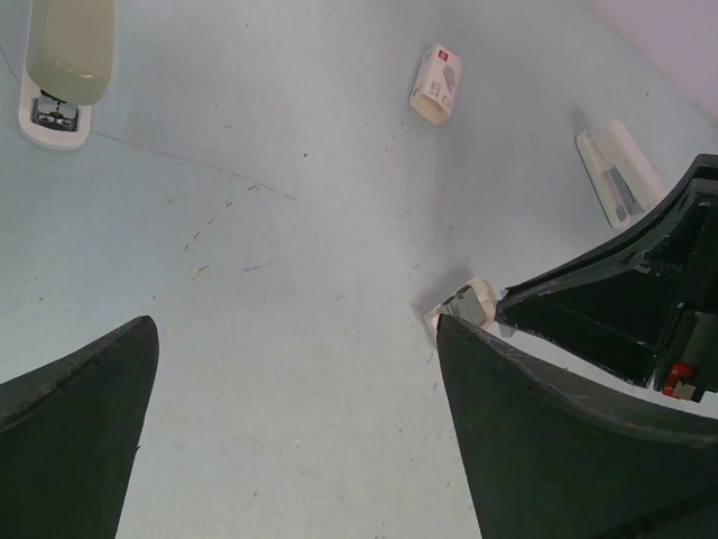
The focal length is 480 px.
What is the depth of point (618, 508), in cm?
6.5
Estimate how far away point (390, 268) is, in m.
0.32
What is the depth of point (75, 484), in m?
0.10
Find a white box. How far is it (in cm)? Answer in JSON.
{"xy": [440, 72], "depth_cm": 36.2}
